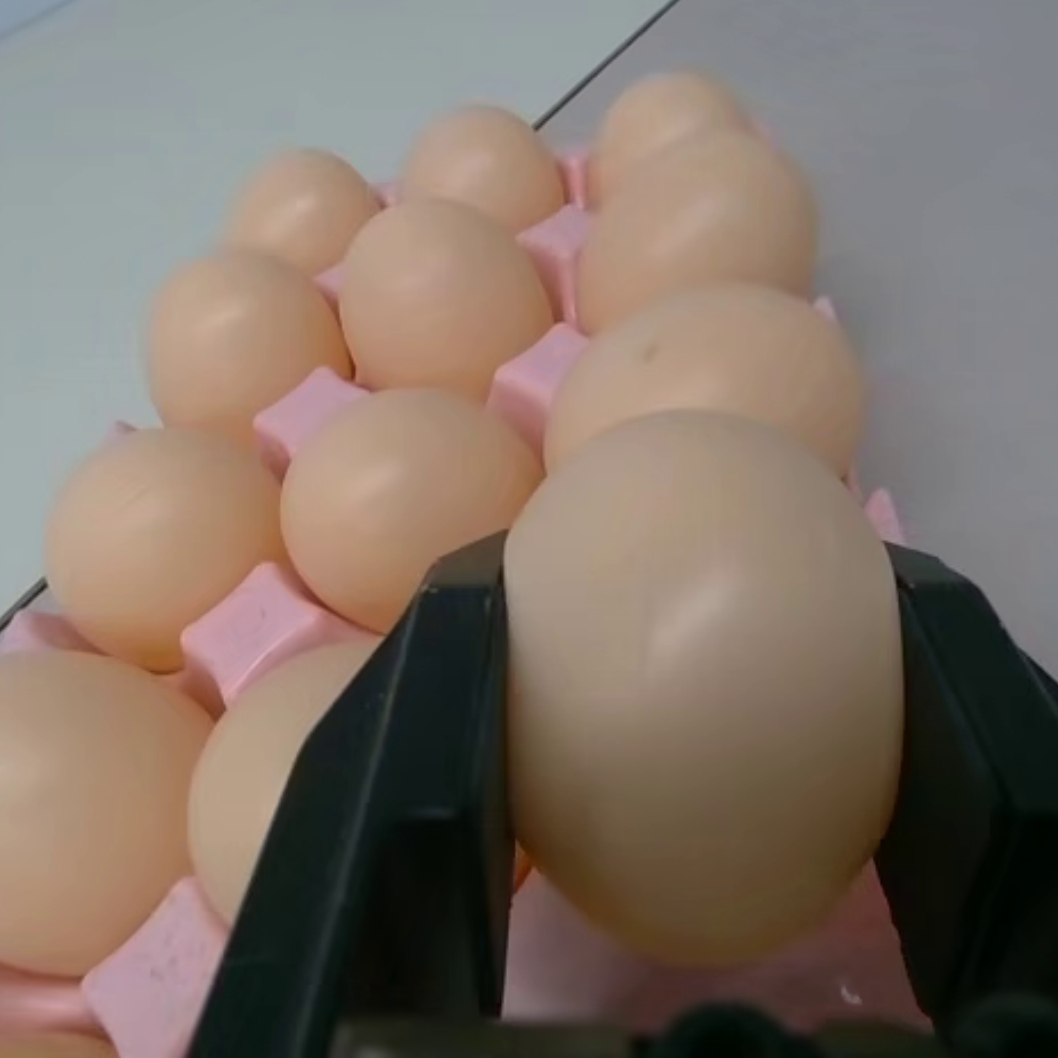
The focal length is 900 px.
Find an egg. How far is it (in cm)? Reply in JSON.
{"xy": [707, 657], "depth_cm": 6.8}
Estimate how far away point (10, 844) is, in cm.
10.5
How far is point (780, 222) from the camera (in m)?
0.15
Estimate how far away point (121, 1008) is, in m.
0.10
